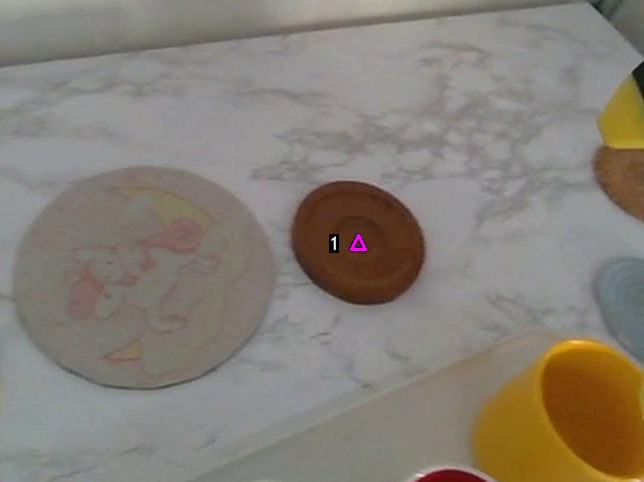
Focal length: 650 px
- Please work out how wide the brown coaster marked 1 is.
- The brown coaster marked 1: about 10.8 centimetres.
